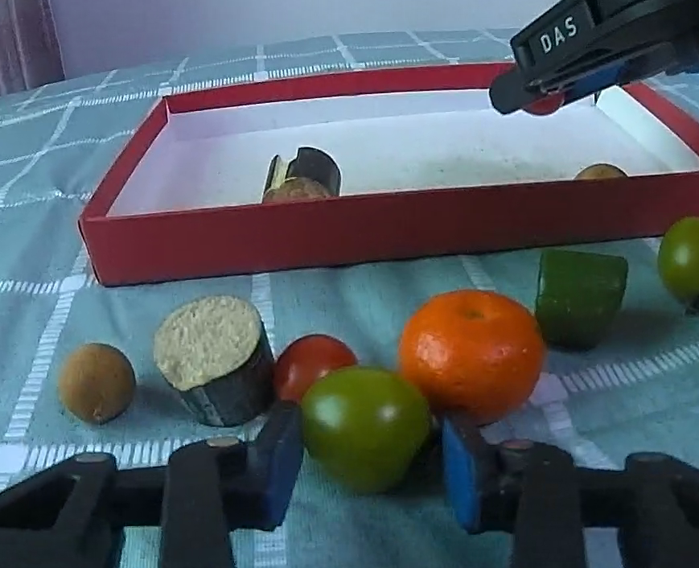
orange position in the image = [472, 352]
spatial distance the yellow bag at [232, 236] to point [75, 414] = not visible
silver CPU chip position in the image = not in frame
